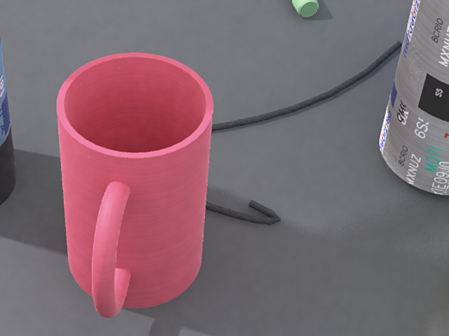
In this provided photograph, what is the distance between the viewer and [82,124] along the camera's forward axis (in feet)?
1.563

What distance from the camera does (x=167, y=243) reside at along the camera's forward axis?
466 millimetres

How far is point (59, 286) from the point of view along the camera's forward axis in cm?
50.2

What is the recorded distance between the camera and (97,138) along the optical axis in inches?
19.41

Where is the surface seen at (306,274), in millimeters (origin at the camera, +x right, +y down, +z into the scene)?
(43, 55, 518)

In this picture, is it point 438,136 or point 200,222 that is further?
point 438,136

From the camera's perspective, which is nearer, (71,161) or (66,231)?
(71,161)

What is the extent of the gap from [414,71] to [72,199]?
0.618 ft

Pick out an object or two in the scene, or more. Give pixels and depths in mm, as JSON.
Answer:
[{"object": "mug", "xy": [135, 183], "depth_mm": 431}]

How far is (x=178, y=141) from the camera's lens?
1.623 feet

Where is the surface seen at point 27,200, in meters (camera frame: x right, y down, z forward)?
(-0.106, 0.018, 0.541)

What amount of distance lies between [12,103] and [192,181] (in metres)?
0.187

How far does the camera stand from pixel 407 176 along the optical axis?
55.7cm

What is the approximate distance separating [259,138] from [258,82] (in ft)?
0.161

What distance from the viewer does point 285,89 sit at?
2.026 ft

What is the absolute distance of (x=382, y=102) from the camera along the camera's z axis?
614 millimetres

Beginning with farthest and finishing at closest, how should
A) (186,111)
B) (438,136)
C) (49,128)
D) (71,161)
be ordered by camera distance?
(49,128) → (438,136) → (186,111) → (71,161)

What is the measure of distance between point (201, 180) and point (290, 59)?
0.201m
